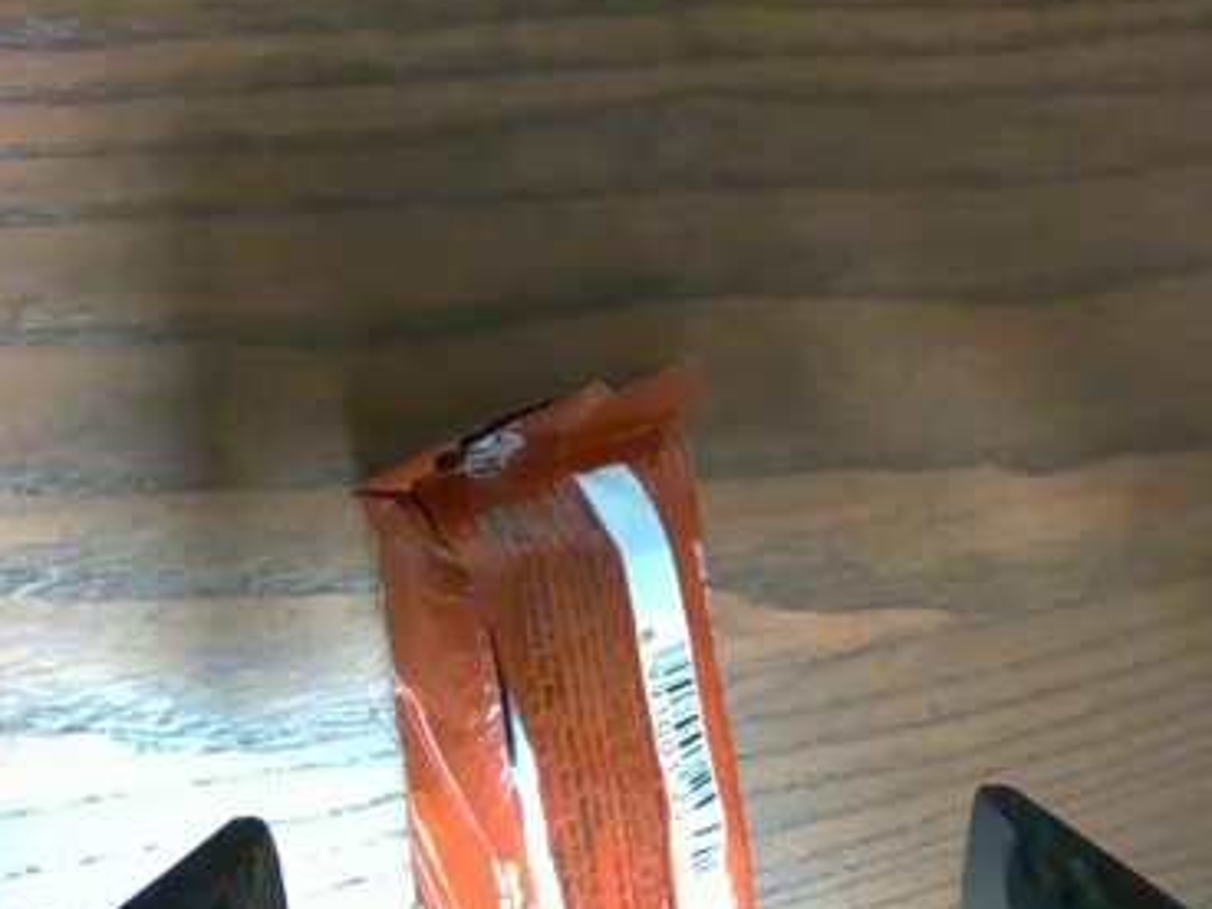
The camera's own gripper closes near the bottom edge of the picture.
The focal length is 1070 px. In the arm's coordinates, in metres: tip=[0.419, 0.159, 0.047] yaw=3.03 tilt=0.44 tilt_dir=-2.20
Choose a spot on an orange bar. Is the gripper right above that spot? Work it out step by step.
Orange bar: pixel (545, 815)
Going straight down, the gripper lands at: (541, 805)
Offset right in the image ≈ 0.000 m
Offset up in the image ≈ -0.001 m
Image right, in the arm's axes = (cos(yaw), sin(yaw)) = (cos(3.03), sin(3.03)) = (-0.994, 0.111)
Image up, in the arm's axes = (-sin(yaw), cos(yaw)) = (-0.111, -0.994)
Move = offset right · image right + offset up · image up = 0.000 · (-0.994, 0.111) + (-0.001) · (-0.111, -0.994) = (0.000, 0.001) m
Target = tip + move = (0.419, 0.159) + (0.000, 0.001) = (0.419, 0.160) m
Distance to move = √(0.000² + 0.001²) = 0.001 m
Lined up (within 0.02 m)? 0.001 < 0.02, so yes
